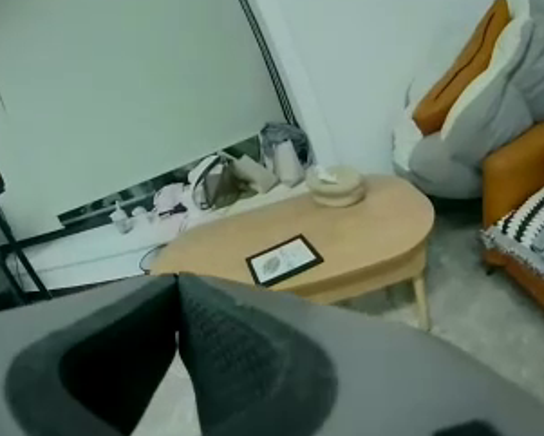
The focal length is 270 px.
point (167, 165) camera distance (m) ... 1.53
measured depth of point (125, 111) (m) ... 1.32
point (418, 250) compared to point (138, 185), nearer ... point (418, 250)
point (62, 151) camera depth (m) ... 1.35
